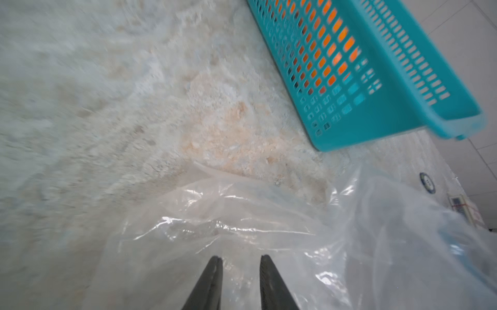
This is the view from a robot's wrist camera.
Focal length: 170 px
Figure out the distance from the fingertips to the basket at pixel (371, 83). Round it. approx. 0.16 m
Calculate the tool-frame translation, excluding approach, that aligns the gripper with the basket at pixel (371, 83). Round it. right 0.10 m, then up 0.08 m
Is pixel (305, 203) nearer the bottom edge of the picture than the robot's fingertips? no
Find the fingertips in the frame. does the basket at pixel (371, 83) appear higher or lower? higher
